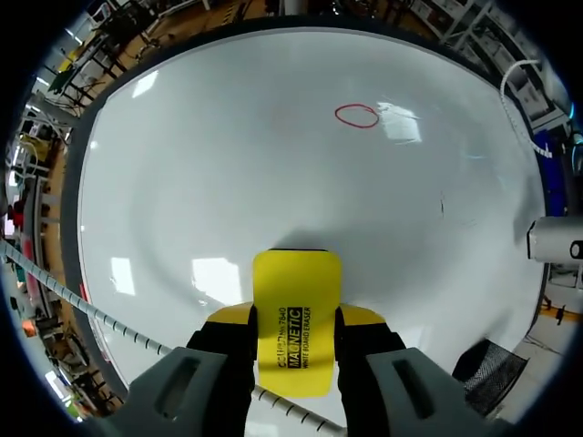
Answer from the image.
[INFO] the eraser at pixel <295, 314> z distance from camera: 0.09 m
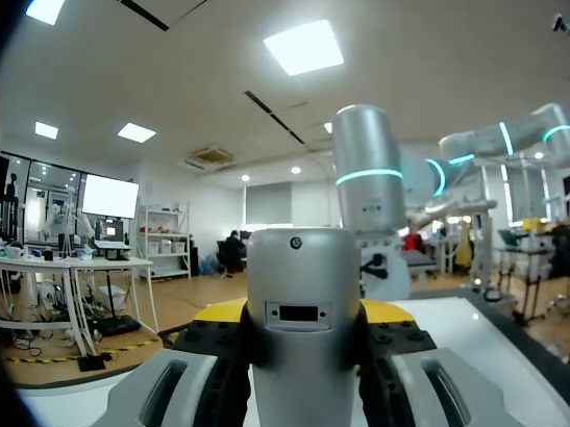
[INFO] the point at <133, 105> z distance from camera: 2.24 m
